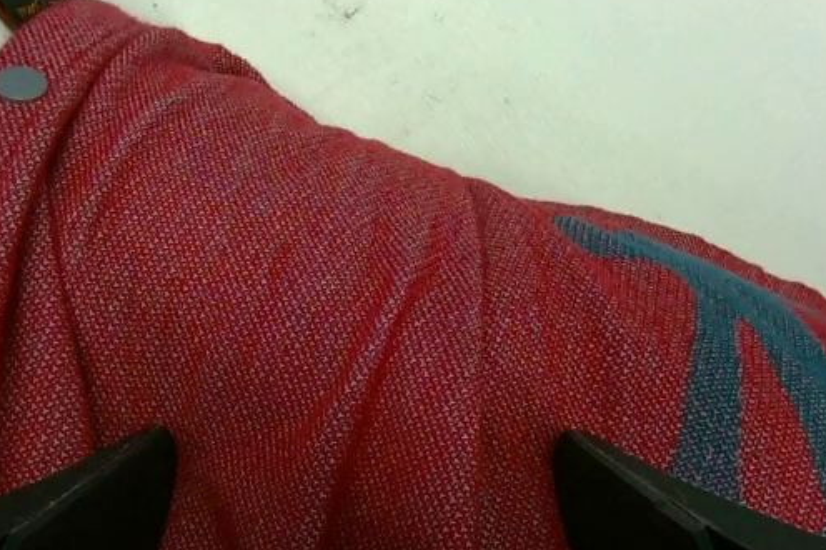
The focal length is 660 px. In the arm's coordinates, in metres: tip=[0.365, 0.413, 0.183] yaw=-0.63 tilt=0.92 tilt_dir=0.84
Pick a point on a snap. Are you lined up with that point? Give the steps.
Snap: at (19, 82)
Spot straight below the gripper: (351, 430)
Error right in the picture ≈ -0.082 m
Error up in the picture ≈ 0.085 m
Picture right, in the arm's axes = (cos(yaw), sin(yaw)) = (cos(-0.63), sin(-0.63)) = (0.808, -0.589)
Picture up, in the arm's axes = (-sin(yaw), cos(yaw)) = (0.589, 0.808)
Move = error right × picture right + error up × picture up = -0.082 × (0.808, -0.589) + 0.085 × (0.589, 0.808) = (-0.016, 0.117) m
Goal = tip + move = (0.365, 0.413) + (-0.016, 0.117) = (0.349, 0.530) m
Distance to move = √((-0.016)² + 0.117²) = 0.118 m
Lined up (within 0.02 m)? 0.118 ≥ 0.02, so no
